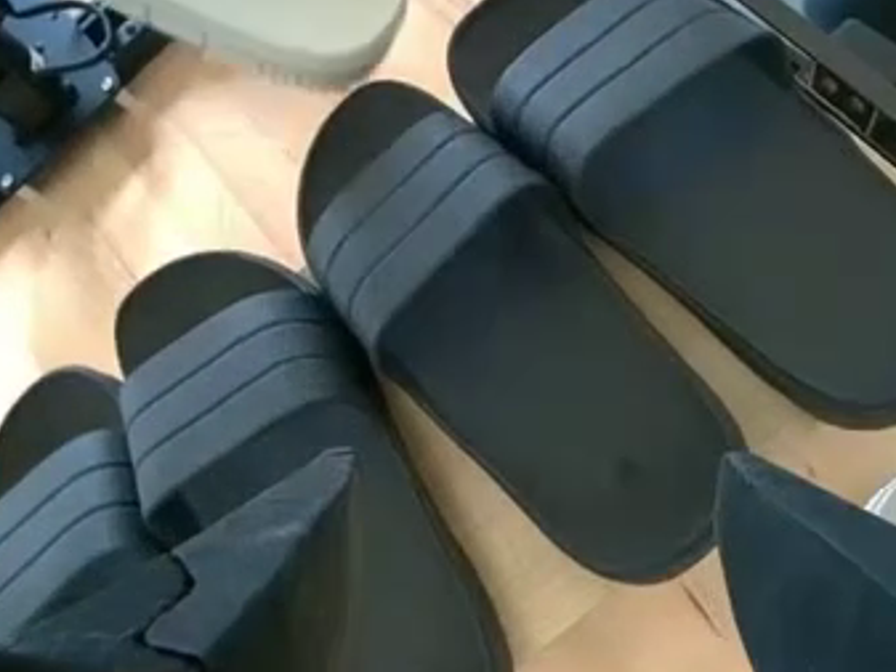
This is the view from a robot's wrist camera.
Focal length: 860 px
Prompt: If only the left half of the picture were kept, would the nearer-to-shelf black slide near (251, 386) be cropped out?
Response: no

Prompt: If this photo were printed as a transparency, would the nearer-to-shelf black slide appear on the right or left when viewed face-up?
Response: left

